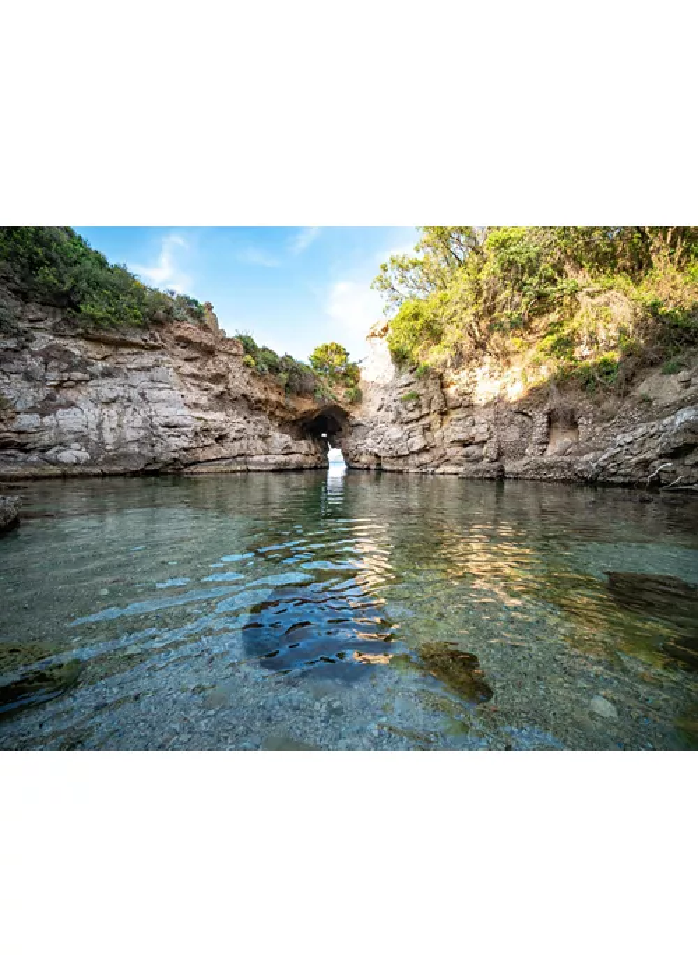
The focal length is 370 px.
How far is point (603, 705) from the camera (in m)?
1.896
